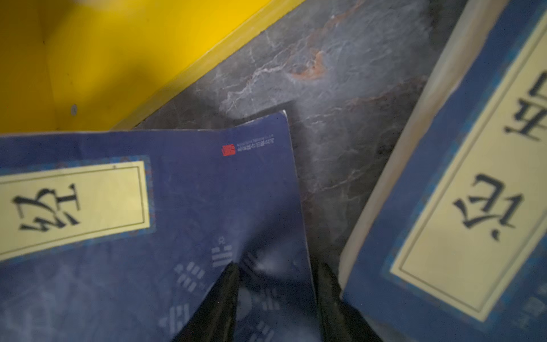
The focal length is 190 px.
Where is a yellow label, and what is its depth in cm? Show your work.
Position in the image: (61, 207)
Edge pixels: (66, 168), (75, 241)
Apparent size = √((75 - 66)² + (241 - 168)²) = 74 px
True size ≈ 2.6 cm
Depth = focal length × true size / apparent size = 190 × 2.6 / 74 = 6.7 cm
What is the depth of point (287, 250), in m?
0.09
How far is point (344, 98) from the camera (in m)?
0.09
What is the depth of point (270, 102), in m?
0.11
